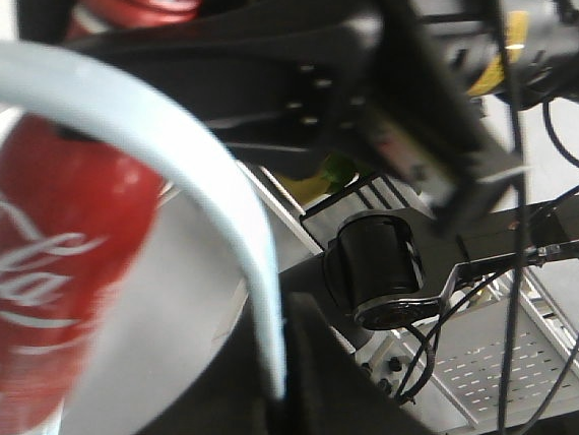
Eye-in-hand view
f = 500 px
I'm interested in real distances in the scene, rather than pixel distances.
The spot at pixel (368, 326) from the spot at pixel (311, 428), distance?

38.2 cm

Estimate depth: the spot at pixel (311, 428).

6.9 cm

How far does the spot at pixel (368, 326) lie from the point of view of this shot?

44.0 cm

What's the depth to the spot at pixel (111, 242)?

12.4 cm

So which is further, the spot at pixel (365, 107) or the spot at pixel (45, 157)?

the spot at pixel (365, 107)

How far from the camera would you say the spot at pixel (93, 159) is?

11.0 cm

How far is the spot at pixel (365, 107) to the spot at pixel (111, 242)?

8.1 cm

